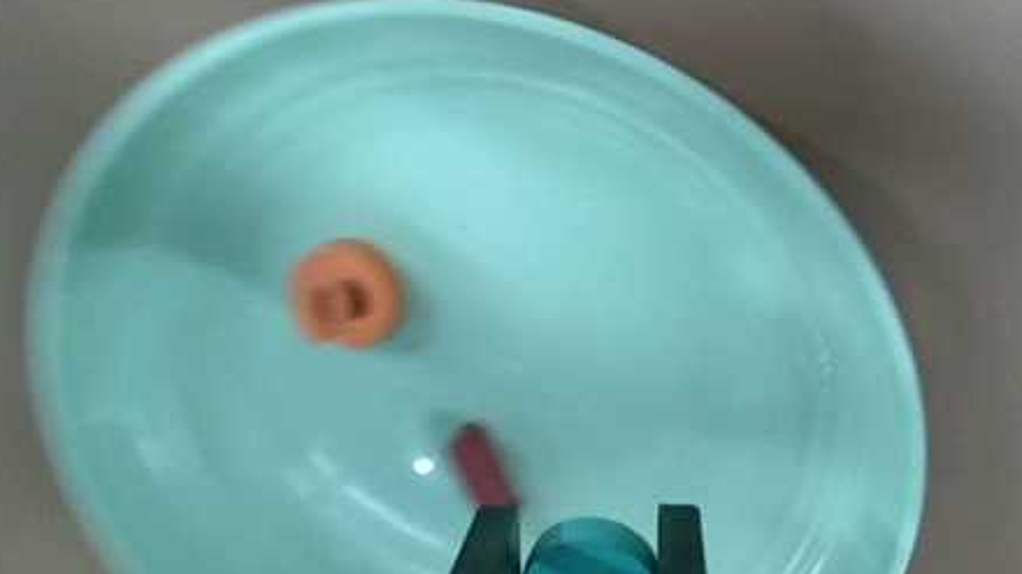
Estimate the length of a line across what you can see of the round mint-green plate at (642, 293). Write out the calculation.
Real span ≈ 18.6 cm
Opposite edges: (28, 333), (897, 321)
Span in the image = √((897 − 28)² + (333 − 321)²) = 869 px
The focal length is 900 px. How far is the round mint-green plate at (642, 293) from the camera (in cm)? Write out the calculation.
Distance from the camera = focal length × real span / span in the image = 900 × 18.6 / 869 = 19.3 cm
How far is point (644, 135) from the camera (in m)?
0.179
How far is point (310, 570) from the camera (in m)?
0.234
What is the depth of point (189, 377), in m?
0.217
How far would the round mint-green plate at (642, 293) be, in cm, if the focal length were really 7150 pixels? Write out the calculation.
Distance from the camera = focal length × real span / span in the image = 7150 × 18.6 / 869 = 153.0 cm
